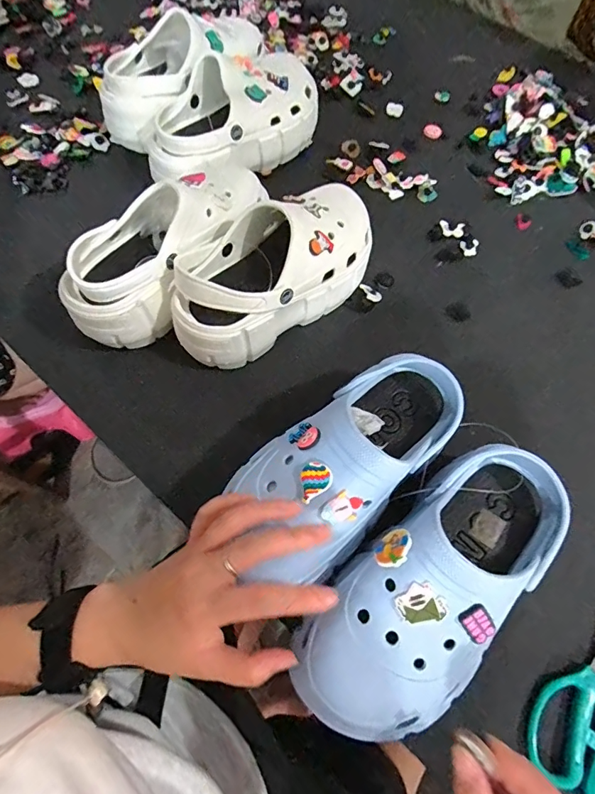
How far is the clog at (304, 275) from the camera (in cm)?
46.1
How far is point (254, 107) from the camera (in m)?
0.52
